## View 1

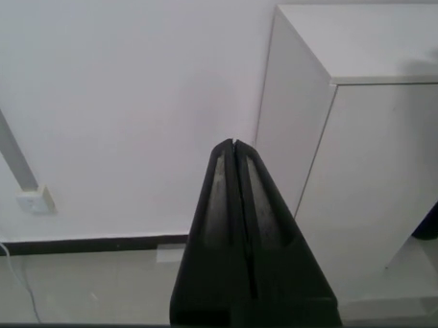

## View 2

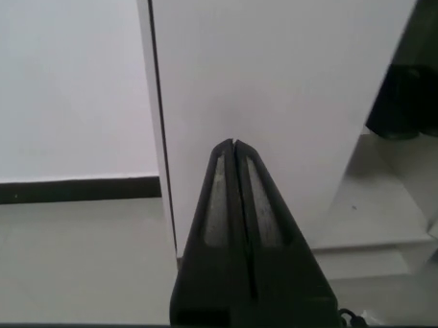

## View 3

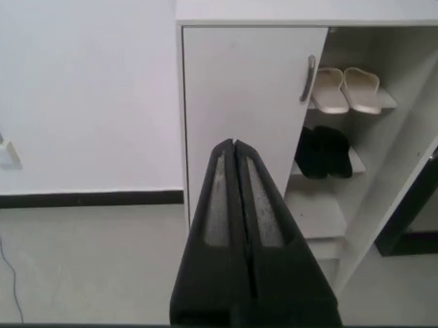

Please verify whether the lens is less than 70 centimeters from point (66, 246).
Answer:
nope
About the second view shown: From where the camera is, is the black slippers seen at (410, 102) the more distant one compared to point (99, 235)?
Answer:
nope
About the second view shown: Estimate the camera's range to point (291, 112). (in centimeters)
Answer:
approximately 36.0 centimeters
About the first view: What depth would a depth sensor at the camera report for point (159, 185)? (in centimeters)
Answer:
approximately 88.4 centimeters
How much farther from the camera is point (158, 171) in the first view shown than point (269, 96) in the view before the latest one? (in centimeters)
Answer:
50.7 centimeters
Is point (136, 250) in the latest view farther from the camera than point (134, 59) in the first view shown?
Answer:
yep
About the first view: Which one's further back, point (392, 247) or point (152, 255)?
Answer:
point (152, 255)
